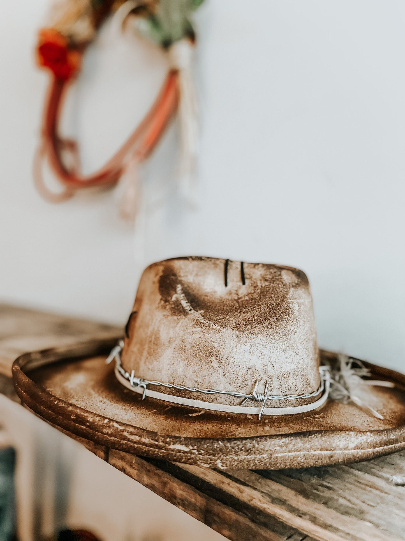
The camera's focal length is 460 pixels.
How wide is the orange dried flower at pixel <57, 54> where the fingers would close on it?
roughly 2.5 inches
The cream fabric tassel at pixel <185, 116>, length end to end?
roughly 9.3 inches
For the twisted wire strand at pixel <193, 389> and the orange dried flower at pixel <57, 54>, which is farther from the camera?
the orange dried flower
